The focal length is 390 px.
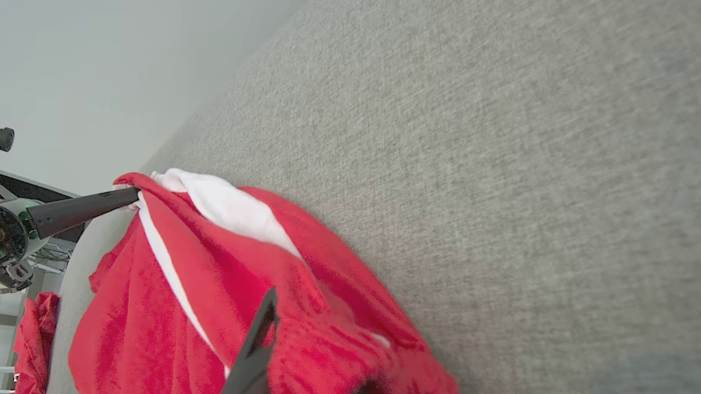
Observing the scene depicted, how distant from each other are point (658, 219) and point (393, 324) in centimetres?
6.3

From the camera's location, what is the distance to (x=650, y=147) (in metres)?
0.096

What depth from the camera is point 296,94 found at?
21.3 cm

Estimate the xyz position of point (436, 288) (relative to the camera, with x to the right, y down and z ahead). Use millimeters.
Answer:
(24, 26, 113)

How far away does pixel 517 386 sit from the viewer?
0.091 metres

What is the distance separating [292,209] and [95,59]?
665 millimetres

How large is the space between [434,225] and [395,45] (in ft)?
0.290

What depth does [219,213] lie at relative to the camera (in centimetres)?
17.2

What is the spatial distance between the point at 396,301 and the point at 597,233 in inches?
2.08

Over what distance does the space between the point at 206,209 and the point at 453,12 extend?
0.433 feet

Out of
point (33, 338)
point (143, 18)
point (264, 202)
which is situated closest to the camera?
point (264, 202)

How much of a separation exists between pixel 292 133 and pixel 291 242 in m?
0.079

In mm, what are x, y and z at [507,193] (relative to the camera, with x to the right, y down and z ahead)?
(41, -1, 112)

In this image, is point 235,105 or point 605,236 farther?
point 235,105

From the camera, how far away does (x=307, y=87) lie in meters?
0.207

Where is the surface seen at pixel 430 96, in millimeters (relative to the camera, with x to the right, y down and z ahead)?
(28, -35, 146)

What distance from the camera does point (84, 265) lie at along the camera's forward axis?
412 mm

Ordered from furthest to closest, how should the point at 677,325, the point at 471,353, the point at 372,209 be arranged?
the point at 372,209
the point at 471,353
the point at 677,325

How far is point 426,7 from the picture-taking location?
0.555ft

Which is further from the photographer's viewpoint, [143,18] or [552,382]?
[143,18]

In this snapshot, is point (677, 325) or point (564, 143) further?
point (564, 143)

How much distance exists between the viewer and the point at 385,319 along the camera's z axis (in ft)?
0.362

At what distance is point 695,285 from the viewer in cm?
8.0
